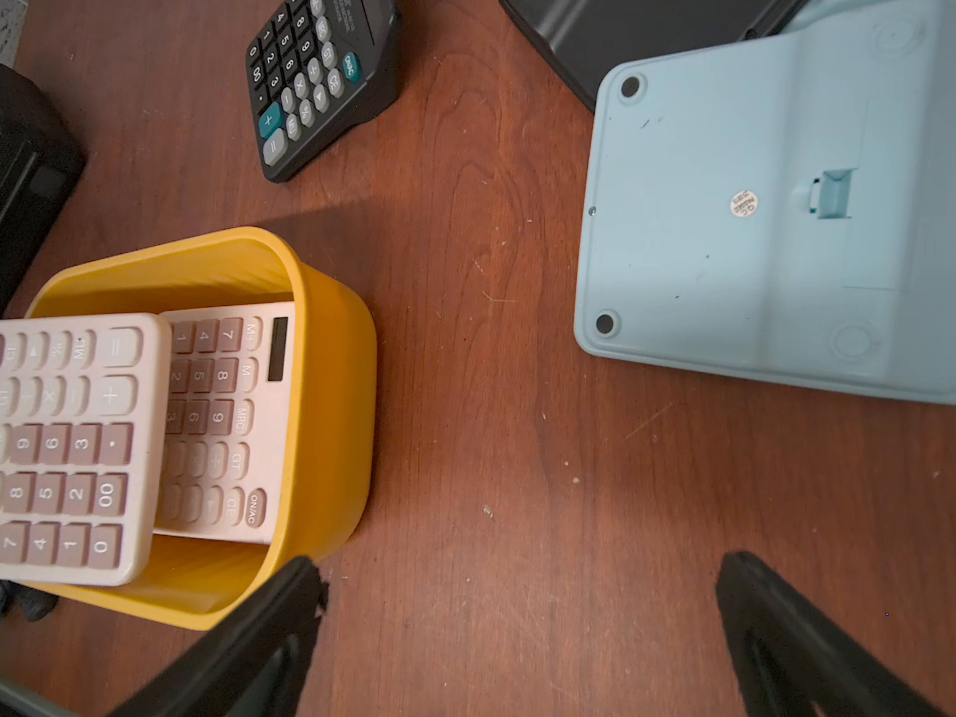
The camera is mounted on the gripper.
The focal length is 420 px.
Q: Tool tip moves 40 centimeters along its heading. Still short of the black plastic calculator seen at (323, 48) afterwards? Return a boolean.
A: False
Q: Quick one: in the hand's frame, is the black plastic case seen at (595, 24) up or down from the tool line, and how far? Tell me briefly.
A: It's 124 millimeters up.
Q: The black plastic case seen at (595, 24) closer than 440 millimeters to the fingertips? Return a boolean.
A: True
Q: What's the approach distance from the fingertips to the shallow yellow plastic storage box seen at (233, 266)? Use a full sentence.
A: Depth-wise, along the approach, the shallow yellow plastic storage box seen at (233, 266) lies in front of the fingers by 147 millimeters.
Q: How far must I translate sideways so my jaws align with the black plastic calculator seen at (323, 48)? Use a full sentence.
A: The left-right offset of the black plastic calculator seen at (323, 48) with respect to the end effector is 126 millimeters to the left.
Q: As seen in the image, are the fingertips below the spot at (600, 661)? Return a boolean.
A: False.
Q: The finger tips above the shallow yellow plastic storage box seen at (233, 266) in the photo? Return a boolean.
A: False.
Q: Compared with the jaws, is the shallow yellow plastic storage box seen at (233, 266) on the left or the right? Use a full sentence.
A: To reach the shallow yellow plastic storage box seen at (233, 266), the hand has to go left.
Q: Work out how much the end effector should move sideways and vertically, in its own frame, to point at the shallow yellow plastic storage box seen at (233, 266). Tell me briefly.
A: It's 153 millimeters to the left and 24 millimeters up.
